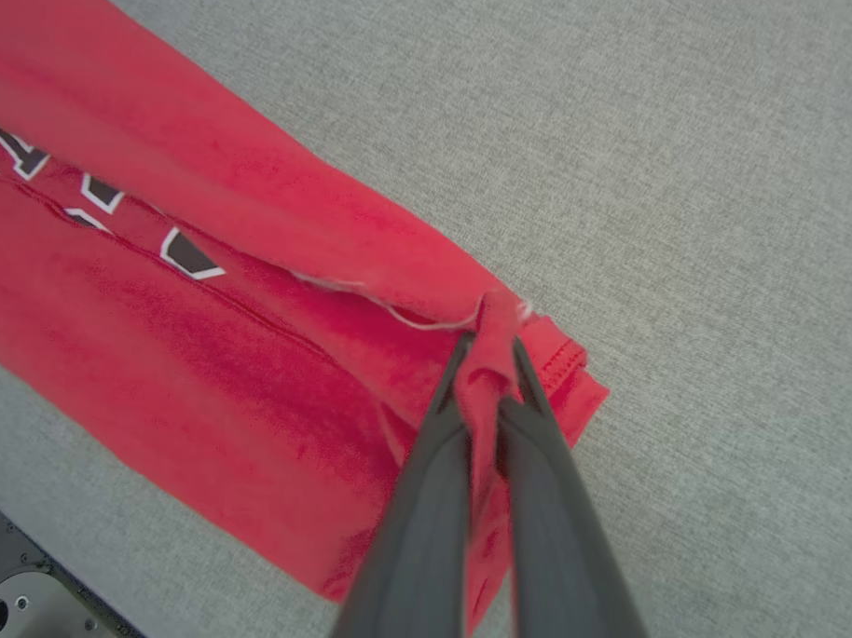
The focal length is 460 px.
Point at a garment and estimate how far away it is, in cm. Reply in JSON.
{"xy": [213, 296], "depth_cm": 17.2}
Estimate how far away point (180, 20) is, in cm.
20.6
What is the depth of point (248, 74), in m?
0.198
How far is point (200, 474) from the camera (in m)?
0.163
